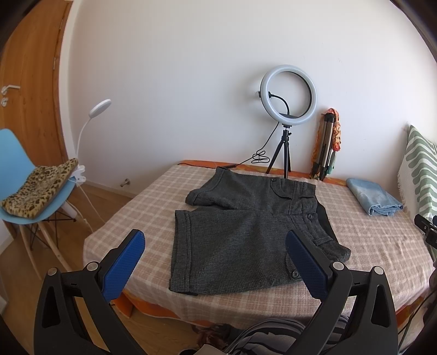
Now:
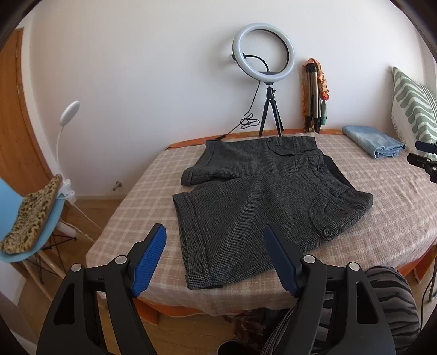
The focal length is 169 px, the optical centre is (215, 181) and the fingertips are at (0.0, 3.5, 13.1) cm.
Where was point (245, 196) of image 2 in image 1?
[236, 227]
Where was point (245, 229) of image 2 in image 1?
[228, 255]
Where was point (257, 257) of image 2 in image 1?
[231, 280]
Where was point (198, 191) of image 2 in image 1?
[197, 212]
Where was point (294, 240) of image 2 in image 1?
[265, 274]
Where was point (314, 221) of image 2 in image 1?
[287, 262]
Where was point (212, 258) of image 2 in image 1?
[194, 270]
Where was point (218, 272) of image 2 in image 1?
[196, 283]
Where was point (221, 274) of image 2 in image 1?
[198, 285]
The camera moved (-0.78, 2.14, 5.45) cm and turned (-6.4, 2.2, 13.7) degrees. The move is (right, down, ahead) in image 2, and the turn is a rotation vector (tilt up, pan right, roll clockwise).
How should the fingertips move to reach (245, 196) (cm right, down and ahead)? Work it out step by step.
Match in image 1: (236, 227)
Lens distortion: small
With the camera's turn undone = (236, 227) rotated by (6.4, -2.2, -13.7) degrees = (237, 202)
Parallax in x = 237 - 245 = -8 px, too small to triangulate
Depth by eye: about 33.6 cm
Right of the camera: about 6.1 cm
Down from the camera: about 3.2 cm
Offset = (right, down, depth) - fingertips = (6.1, 3.2, 33.6) - (0.0, 3.5, 13.1) = (6.1, -0.3, 20.5) cm
Would the fingertips close on that exact spot? no
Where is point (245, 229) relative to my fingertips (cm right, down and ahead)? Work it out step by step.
Match in image 1: (228, 255)
Lens distortion: too large to triangulate
Depth by eye: about 27.5 cm
Right of the camera: about 5.1 cm
Down from the camera: about 8.3 cm
Offset = (right, down, depth) - fingertips = (5.1, 8.3, 27.5) - (0.0, 3.5, 13.1) = (5.1, 4.8, 14.4) cm
Would the fingertips close on that exact spot? no
